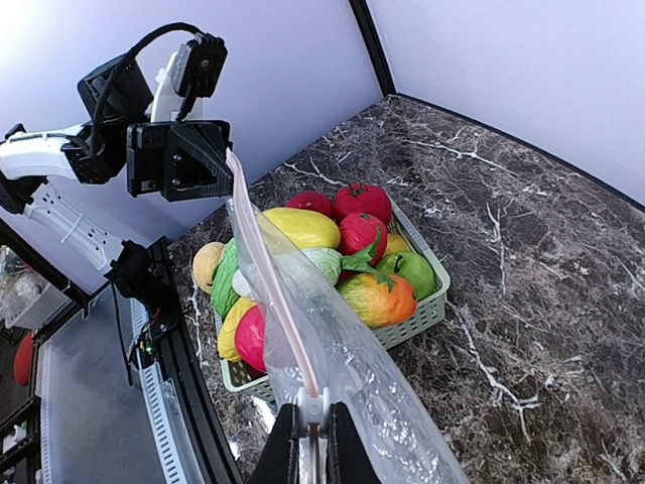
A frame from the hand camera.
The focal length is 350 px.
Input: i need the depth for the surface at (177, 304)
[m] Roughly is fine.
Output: Approx. 0.64 meters
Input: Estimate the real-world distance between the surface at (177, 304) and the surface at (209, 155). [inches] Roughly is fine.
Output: Approx. 18 inches
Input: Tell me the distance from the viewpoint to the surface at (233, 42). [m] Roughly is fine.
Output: Approx. 0.65 meters
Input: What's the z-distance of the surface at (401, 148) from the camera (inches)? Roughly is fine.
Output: Approx. 27 inches
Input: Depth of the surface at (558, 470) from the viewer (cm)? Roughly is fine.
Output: Approx. 25 centimeters
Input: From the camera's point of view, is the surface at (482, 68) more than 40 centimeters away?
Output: Yes
